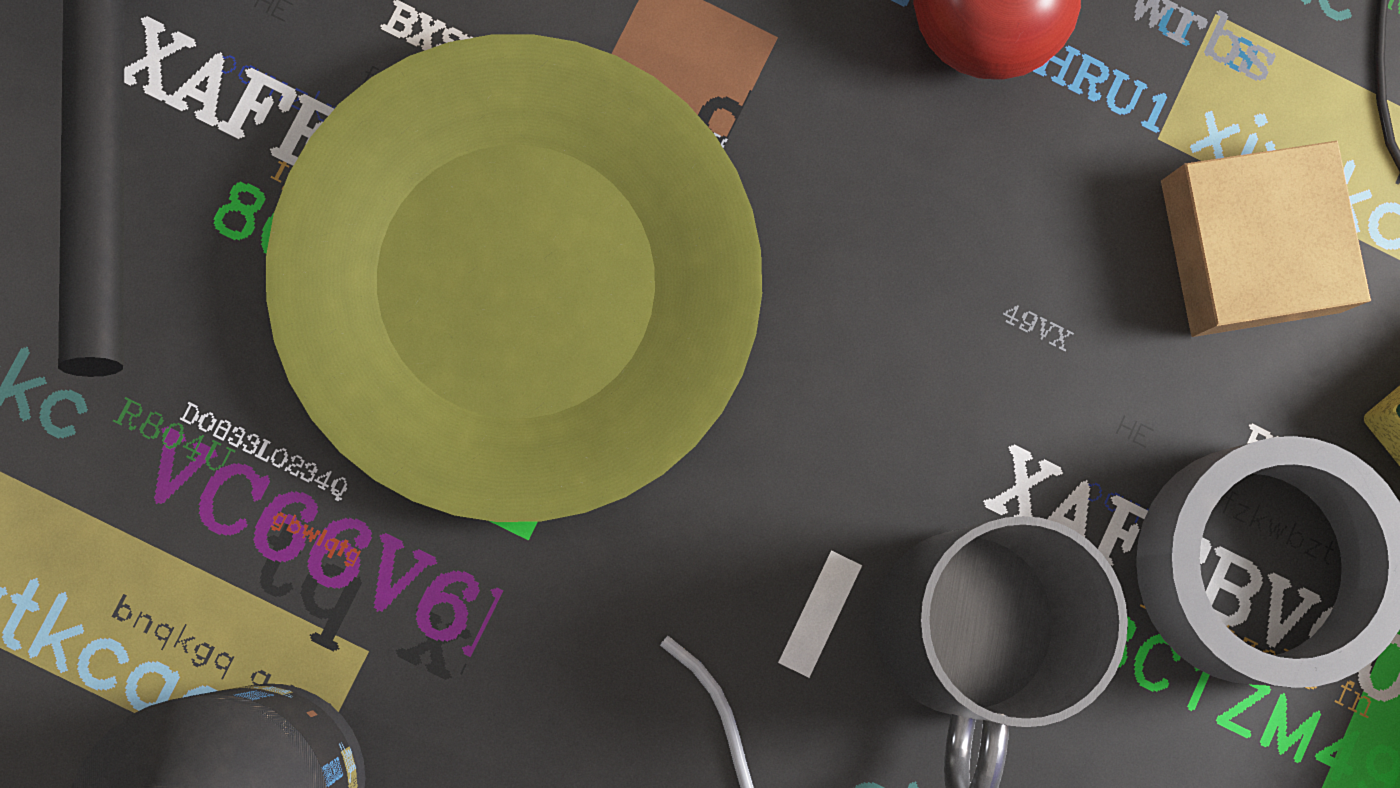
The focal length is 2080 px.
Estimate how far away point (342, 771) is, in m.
0.732
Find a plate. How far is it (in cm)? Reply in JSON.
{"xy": [513, 278], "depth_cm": 84.4}
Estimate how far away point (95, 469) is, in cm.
82.6
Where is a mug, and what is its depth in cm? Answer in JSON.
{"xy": [1001, 632], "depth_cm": 84.4}
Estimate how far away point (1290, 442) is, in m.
0.818
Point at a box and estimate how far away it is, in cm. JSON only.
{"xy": [1265, 238], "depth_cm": 84.1}
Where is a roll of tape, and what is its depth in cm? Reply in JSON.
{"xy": [1355, 530], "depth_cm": 84.2}
